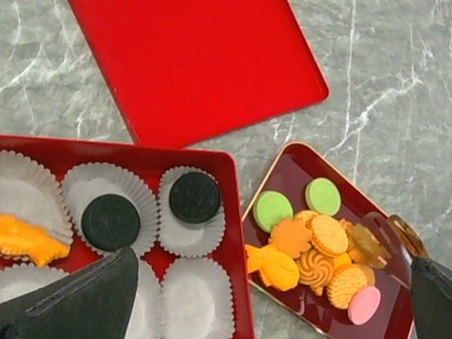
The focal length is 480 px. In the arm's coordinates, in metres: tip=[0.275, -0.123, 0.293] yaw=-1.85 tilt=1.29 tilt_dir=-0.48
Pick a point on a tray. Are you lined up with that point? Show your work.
Tray: at (56, 154)
Where the gripper would land if lowered straight down: (77, 328)
Error right in the image ≈ -0.041 m
Error up in the image ≈ 0.121 m
Image right, in the arm's axes = (cos(yaw), sin(yaw)) = (cos(-1.85), sin(-1.85)) = (-0.276, -0.961)
Image up, in the arm's axes = (-sin(yaw), cos(yaw)) = (0.961, -0.276)
Move = error right · image right + error up · image up = -0.041 · (-0.276, -0.961) + 0.121 · (0.961, -0.276) = (0.128, 0.006) m
Target = tip + move = (0.275, -0.123) + (0.128, 0.006) = (0.403, -0.117) m
Length of the move = √(0.128² + 0.006²) = 0.128 m
Lined up (within 0.02 m)? 0.128 ≥ 0.02, so no
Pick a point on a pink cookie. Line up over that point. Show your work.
Pink cookie: at (364, 302)
Where the gripper would land if lowered straight down: (77, 328)
Error right in the image ≈ 0.274 m
Error up in the image ≈ 0.044 m
Image right, in the arm's axes = (cos(yaw), sin(yaw)) = (cos(-1.85), sin(-1.85)) = (-0.276, -0.961)
Image up, in the arm's axes = (-sin(yaw), cos(yaw)) = (0.961, -0.276)
Move = error right · image right + error up · image up = 0.274 · (-0.276, -0.961) + 0.044 · (0.961, -0.276) = (-0.033, -0.275) m
Target = tip + move = (0.275, -0.123) + (-0.033, -0.275) = (0.242, -0.398) m
Length of the move = √((-0.033)² + (-0.275)²) = 0.277 m
Lined up to begin with (within 0.02 m)? 0.277 ≥ 0.02, so no
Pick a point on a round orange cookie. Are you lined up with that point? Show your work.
Round orange cookie: at (348, 280)
Where the gripper would land if lowered straight down: (77, 328)
Error right in the image ≈ 0.247 m
Error up in the image ≈ 0.064 m
Image right, in the arm's axes = (cos(yaw), sin(yaw)) = (cos(-1.85), sin(-1.85)) = (-0.276, -0.961)
Image up, in the arm's axes = (-sin(yaw), cos(yaw)) = (0.961, -0.276)
Move = error right · image right + error up · image up = 0.247 · (-0.276, -0.961) + 0.064 · (0.961, -0.276) = (-0.007, -0.255) m
Target = tip + move = (0.275, -0.123) + (-0.007, -0.255) = (0.268, -0.378) m
Length of the move = √((-0.007)² + (-0.255)²) = 0.255 m
Lined up (within 0.02 m)? 0.255 ≥ 0.02, so no
